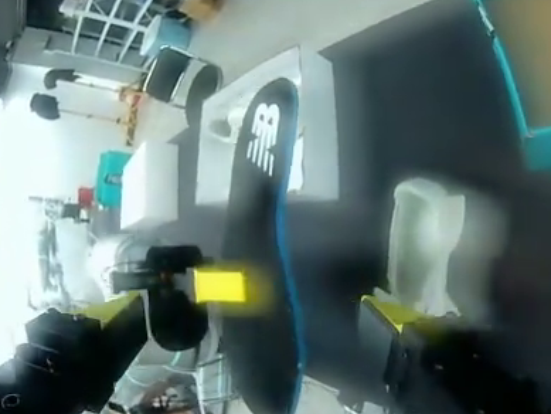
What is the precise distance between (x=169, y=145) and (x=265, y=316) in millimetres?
1066

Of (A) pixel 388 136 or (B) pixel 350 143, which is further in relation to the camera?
(B) pixel 350 143

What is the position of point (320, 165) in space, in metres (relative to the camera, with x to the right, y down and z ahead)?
(0.079, -0.072, 0.512)

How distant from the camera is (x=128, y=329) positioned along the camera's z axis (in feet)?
0.297

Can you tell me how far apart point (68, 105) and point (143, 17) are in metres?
1.783

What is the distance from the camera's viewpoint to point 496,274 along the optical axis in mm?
320

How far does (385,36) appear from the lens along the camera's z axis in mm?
468

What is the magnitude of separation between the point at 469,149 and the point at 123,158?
70.31 inches

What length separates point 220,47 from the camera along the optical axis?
259.2cm

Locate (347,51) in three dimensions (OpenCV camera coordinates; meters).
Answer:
(0.151, -0.311, 0.536)

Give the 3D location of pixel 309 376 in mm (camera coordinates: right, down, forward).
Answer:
(75, 353, 552)

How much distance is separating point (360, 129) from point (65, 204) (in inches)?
61.09

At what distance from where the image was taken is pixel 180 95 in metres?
1.626

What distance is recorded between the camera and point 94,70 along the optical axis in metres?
3.845

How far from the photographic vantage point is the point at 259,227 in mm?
187

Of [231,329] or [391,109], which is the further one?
[391,109]

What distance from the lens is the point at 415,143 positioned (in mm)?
431

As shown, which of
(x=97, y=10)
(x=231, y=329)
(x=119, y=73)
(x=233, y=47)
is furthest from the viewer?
(x=119, y=73)

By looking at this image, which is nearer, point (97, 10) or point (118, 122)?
point (97, 10)

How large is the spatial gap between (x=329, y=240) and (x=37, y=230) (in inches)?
58.55

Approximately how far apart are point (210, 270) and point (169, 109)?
11.817 feet

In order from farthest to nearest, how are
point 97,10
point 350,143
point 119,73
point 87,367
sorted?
point 119,73 → point 97,10 → point 350,143 → point 87,367

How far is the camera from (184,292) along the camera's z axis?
0.893 ft
